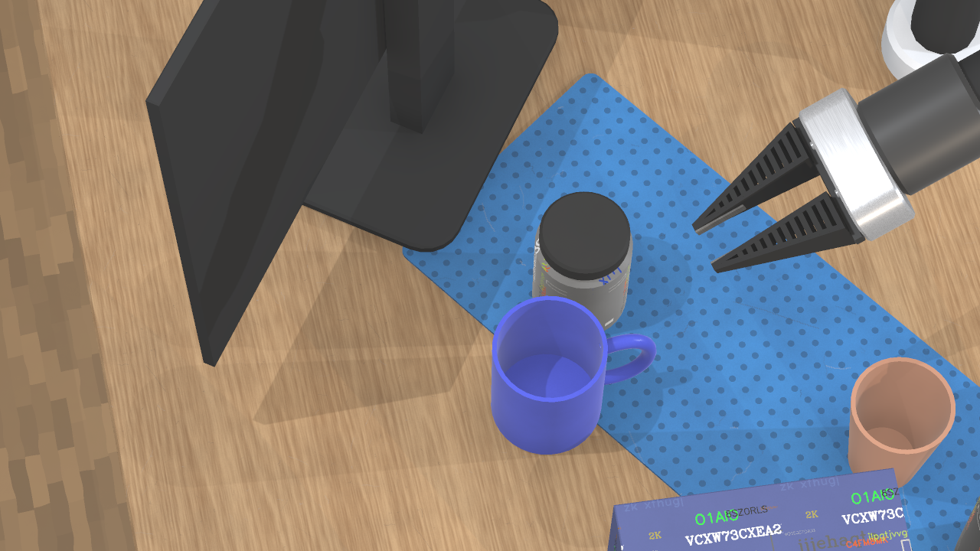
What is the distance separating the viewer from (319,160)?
1794 mm

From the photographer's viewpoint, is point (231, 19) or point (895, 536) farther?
point (895, 536)

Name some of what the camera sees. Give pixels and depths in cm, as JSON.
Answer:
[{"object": "cup", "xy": [898, 417], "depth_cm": 182.9}]

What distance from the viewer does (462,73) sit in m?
1.95

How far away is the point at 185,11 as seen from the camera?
198.6 cm

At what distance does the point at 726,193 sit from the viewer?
1.61 meters

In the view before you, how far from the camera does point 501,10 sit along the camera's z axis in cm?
197.5

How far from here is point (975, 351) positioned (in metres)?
1.88

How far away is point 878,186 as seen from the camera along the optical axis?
1.56 m

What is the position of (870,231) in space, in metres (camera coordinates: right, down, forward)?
(0.221, -0.026, 1.579)

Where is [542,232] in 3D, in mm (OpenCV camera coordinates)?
(35, -29, 1793)

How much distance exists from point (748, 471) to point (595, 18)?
1.207 ft

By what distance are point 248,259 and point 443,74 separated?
26.8 cm

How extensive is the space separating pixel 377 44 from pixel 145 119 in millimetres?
219

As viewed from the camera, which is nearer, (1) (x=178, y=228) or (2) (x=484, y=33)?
(1) (x=178, y=228)

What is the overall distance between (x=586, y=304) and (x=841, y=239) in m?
0.27

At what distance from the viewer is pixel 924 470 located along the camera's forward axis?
1.84 meters

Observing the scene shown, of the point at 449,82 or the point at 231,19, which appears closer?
the point at 231,19
